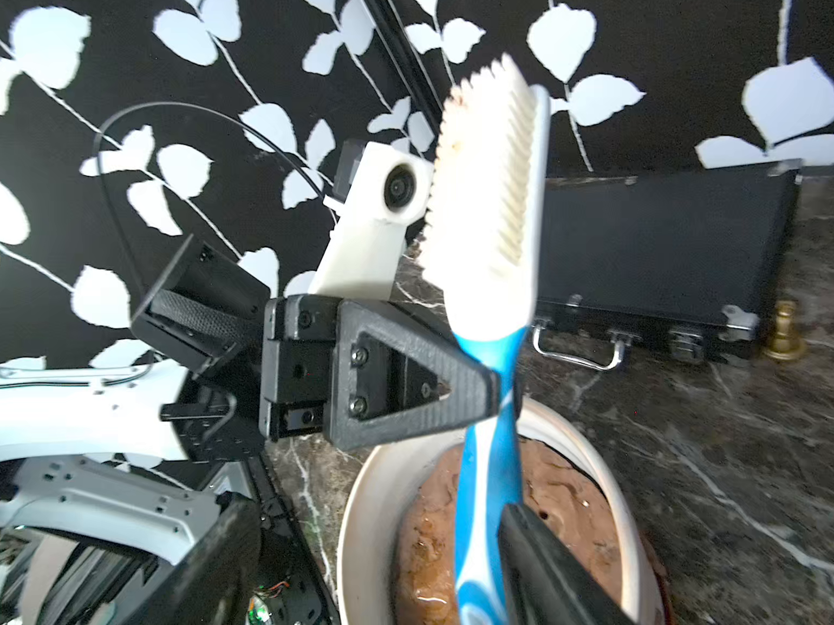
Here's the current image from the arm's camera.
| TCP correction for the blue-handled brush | right: 3.1 centimeters, up: 5.1 centimeters |
